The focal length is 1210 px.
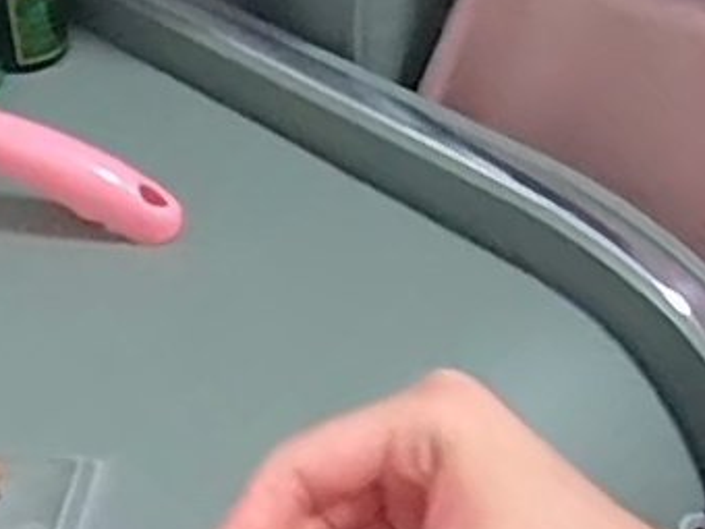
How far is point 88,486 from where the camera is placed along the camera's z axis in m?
0.407

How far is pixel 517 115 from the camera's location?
555mm

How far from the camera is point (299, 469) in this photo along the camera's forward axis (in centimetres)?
27.3

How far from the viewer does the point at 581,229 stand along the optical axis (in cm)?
48.5

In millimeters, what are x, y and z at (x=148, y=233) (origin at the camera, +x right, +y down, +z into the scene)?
(-83, -13, 487)

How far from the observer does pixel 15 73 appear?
1.932 ft

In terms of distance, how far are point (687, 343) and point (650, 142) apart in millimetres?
100

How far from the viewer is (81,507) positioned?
0.399 metres

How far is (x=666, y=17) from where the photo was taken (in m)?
0.493

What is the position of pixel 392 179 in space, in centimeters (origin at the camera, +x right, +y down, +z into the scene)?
(1.7, -3.7, 52.1)

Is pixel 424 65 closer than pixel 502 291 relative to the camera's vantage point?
No

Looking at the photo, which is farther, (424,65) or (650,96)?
(424,65)

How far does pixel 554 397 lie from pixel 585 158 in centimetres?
10.9

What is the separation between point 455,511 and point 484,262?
24.6 cm

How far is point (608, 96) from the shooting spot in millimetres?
525

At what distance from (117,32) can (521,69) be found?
0.666 feet

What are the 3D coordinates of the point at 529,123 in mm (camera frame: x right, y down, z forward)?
(79, -64, 553)

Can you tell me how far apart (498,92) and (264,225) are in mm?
122

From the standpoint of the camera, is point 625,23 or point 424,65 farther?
point 424,65

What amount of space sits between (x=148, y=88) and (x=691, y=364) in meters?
0.281

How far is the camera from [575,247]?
48.1 cm
